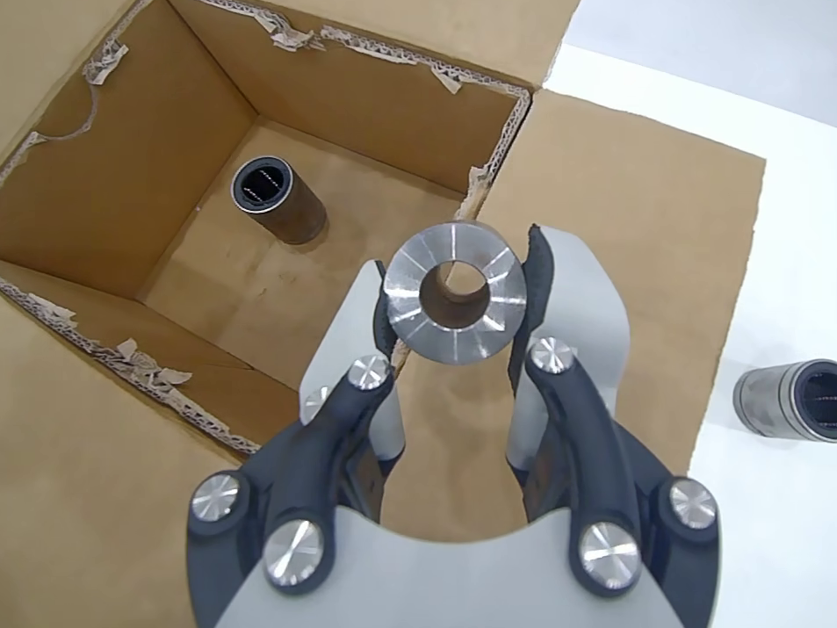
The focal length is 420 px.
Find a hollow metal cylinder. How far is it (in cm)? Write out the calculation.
Pixel: (268, 190)
Edge pixels: (243, 165), (314, 236)
Size in pixels = sqrt((314 - 243)**2 + (236 - 165)**2) = 100 px
Physical size ~ 7.9 cm
Depth = focal length * physical size / size in pixels = 420 * 7.9 / 100 = 33.2 cm
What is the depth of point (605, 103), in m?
0.408
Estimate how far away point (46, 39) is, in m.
0.257
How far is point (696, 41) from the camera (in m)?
1.208
